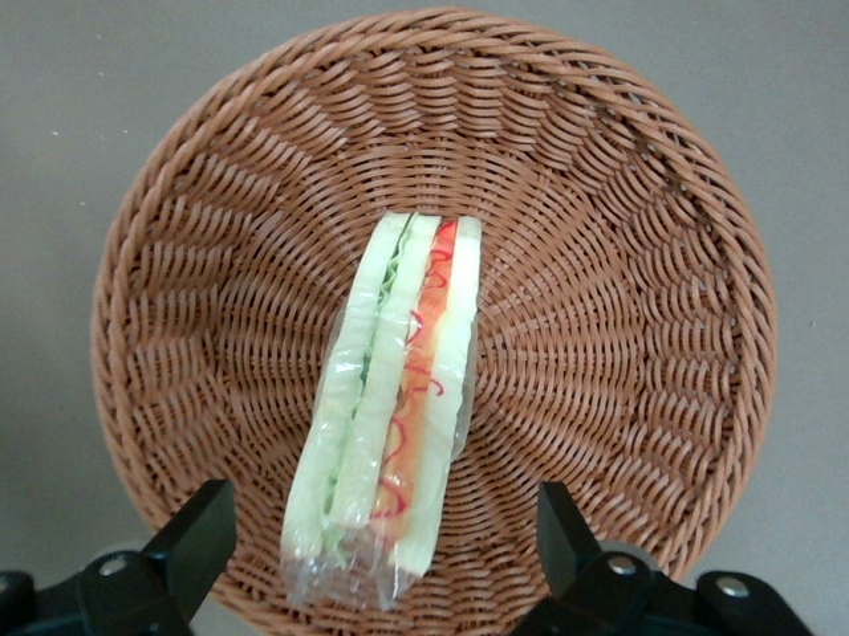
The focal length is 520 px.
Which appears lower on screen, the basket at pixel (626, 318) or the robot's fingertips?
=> the robot's fingertips
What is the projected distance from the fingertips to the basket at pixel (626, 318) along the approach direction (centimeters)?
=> 9.9 cm
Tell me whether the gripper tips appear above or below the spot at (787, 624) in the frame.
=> above
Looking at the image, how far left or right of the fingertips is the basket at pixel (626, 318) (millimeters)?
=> 112 mm right
